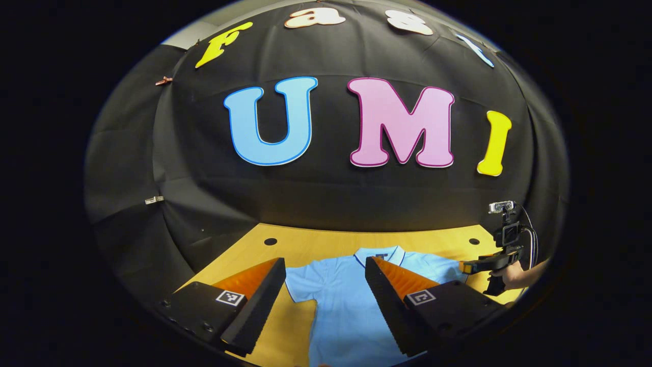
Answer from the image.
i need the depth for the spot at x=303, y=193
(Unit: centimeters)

54 centimeters

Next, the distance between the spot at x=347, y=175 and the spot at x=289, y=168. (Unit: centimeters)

18 centimeters

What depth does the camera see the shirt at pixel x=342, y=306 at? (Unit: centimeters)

28 centimeters

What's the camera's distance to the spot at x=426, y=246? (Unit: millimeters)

479 millimeters

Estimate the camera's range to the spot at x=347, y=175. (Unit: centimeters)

49 centimeters

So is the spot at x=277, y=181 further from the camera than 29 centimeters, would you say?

yes

